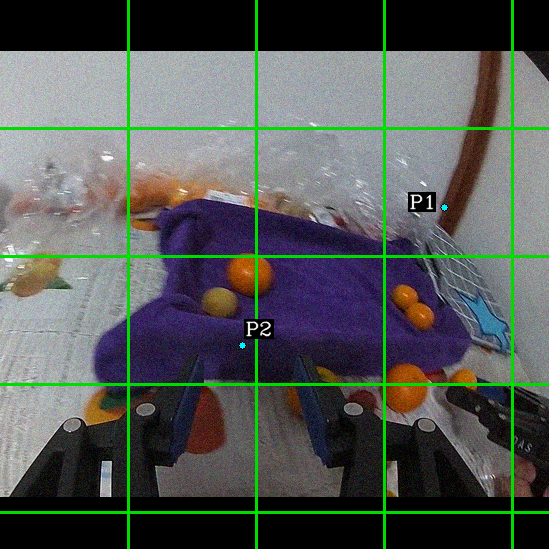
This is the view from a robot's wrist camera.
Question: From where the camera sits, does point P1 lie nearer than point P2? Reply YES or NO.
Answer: NO

